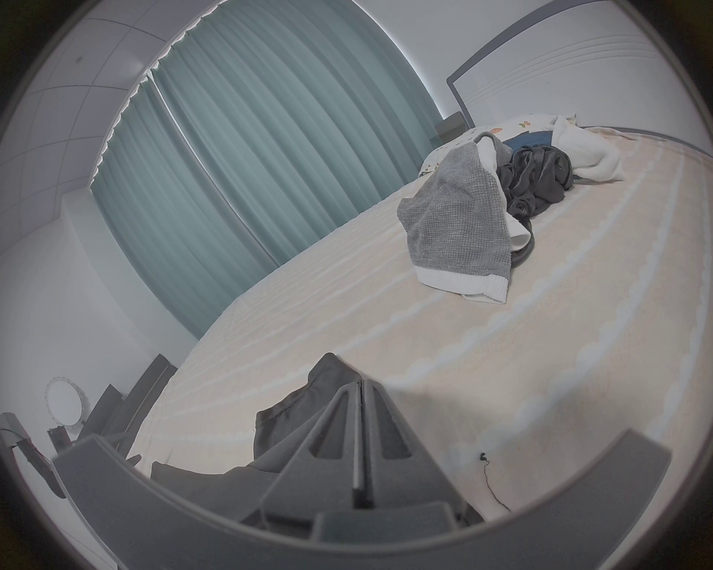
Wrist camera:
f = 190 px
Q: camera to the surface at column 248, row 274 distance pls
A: 161.4 centimeters
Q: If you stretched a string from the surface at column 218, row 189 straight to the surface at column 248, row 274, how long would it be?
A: 77.9 centimeters
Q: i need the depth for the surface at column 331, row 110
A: 106.1 centimeters
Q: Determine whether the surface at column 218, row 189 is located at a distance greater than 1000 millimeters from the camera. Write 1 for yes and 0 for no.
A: 1
